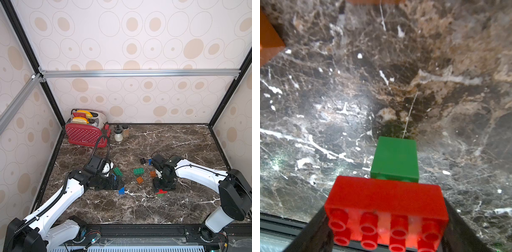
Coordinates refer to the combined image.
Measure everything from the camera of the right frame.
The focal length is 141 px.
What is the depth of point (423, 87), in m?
0.10
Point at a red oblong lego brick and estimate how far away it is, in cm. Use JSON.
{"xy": [385, 196], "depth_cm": 7.7}
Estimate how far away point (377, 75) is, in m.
0.10
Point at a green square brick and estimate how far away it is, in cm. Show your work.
Pixel: (395, 159)
Endpoints: (373, 156), (417, 161)
Apparent span = √((417 - 373)² + (161 - 156)²) = 44 px
True span ≈ 3.1 cm
Depth = focal length × true span / apparent span = 141 × 3.1 / 44 = 9.9 cm
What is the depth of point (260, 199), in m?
0.20
